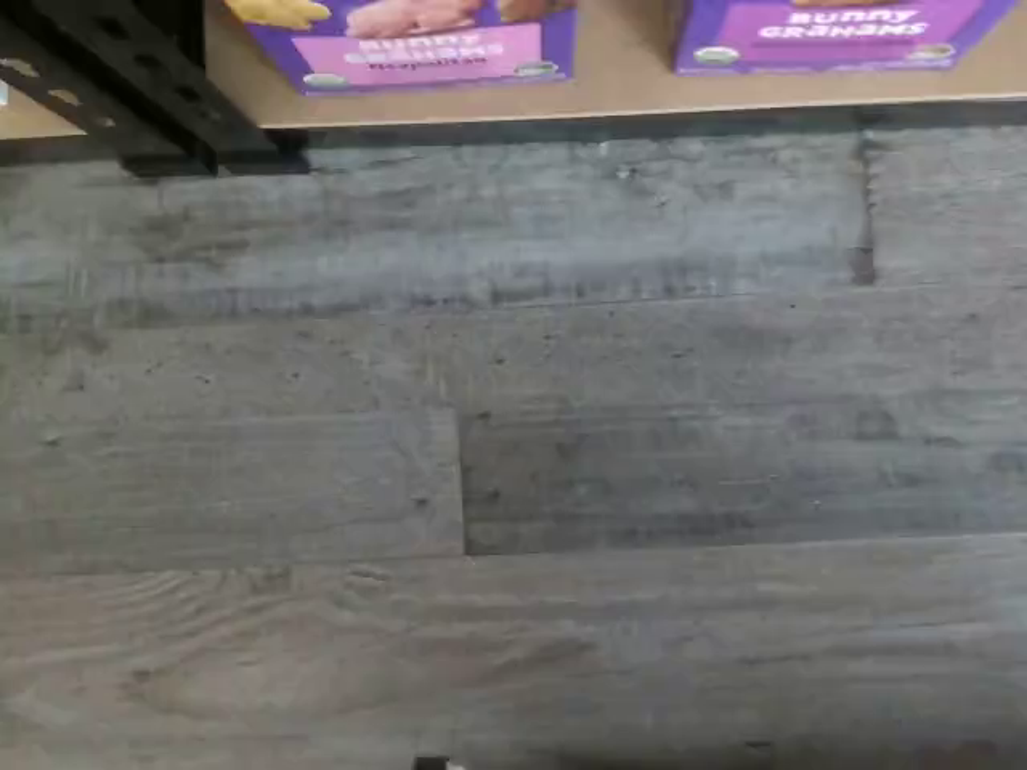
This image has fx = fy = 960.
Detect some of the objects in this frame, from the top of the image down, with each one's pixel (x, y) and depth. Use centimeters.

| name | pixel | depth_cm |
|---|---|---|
| purple bunny grahams box | [324, 47] | 42.2 |
| black metal shelf rack | [130, 76] | 41.8 |

